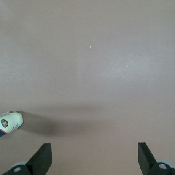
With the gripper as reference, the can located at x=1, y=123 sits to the left.
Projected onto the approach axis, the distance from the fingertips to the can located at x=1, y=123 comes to 10.9 in.
